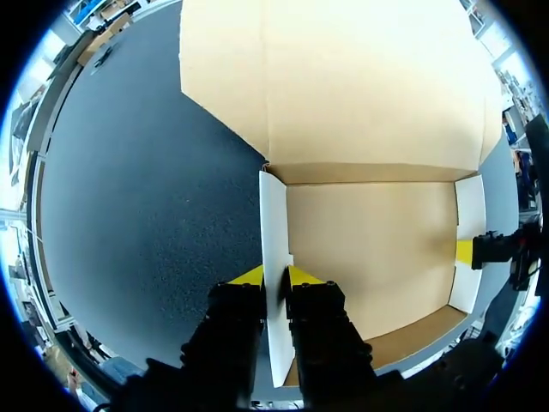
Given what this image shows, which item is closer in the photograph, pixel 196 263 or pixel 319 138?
pixel 319 138

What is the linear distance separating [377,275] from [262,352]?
10.7 centimetres

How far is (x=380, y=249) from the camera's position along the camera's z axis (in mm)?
111

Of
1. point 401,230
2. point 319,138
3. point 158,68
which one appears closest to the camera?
point 319,138

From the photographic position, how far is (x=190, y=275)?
11.6 centimetres

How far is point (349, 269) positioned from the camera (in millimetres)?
112

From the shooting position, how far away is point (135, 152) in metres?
0.12

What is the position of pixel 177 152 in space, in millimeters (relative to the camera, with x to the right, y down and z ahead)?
(-78, -39, 124)

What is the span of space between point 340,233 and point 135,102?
23.8 centimetres

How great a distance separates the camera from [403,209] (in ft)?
0.37

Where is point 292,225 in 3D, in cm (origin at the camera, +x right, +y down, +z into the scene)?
(1.1, 1.5, 11.6)

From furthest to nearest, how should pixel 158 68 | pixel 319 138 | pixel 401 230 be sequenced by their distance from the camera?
pixel 158 68 → pixel 401 230 → pixel 319 138

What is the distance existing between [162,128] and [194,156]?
49 mm

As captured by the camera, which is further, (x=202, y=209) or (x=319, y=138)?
(x=202, y=209)

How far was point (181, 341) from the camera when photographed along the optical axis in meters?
0.11

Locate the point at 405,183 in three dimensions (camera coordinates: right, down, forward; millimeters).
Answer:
(99, -14, 113)

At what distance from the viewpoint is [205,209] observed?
120 mm

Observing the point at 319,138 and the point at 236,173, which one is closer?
the point at 319,138

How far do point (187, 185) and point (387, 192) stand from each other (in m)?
0.14

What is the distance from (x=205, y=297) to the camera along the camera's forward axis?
114 millimetres

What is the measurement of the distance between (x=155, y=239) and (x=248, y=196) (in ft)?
0.27

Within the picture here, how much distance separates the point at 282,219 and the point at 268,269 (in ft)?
0.11

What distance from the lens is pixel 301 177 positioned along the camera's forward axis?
0.11 m
